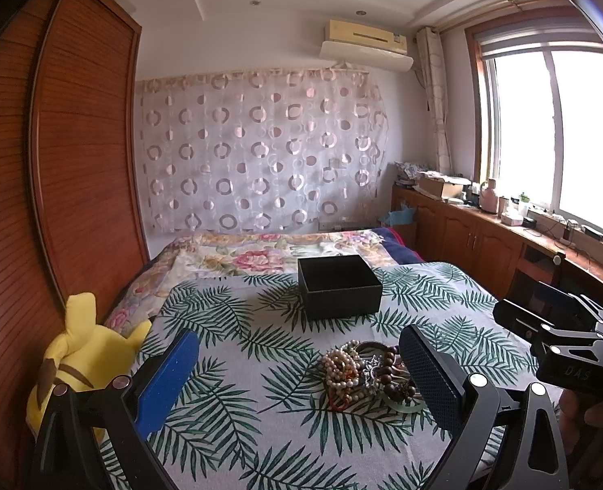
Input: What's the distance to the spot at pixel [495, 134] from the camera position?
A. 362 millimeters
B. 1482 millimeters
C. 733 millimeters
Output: B
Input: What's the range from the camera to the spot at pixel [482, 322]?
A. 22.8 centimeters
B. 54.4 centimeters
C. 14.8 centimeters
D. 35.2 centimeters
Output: D
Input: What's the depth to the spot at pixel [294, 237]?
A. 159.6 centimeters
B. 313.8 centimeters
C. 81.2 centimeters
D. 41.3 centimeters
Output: A
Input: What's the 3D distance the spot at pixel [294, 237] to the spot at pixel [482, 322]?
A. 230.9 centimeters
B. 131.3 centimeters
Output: B
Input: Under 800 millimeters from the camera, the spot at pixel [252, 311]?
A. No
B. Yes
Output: B
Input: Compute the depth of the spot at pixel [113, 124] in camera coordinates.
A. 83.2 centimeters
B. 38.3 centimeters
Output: A
